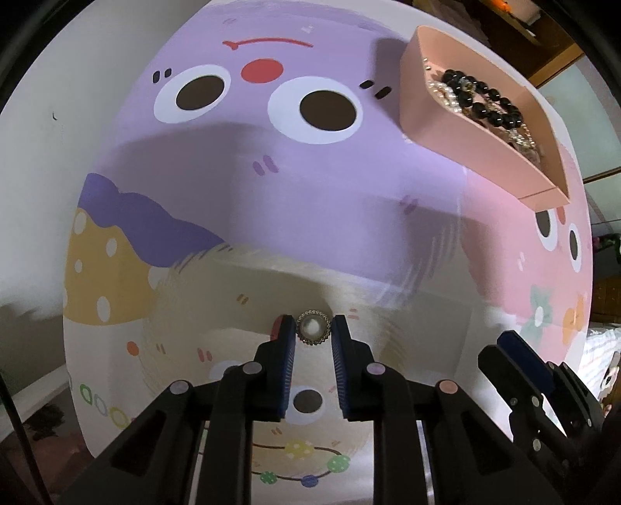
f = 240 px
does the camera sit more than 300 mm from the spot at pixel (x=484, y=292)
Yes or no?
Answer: No.
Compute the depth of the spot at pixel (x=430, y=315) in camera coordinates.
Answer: 139 mm.
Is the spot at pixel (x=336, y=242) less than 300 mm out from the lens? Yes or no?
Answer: Yes.
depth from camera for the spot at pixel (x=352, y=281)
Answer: 135 mm.
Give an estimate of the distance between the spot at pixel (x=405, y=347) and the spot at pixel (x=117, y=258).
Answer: 198 mm.
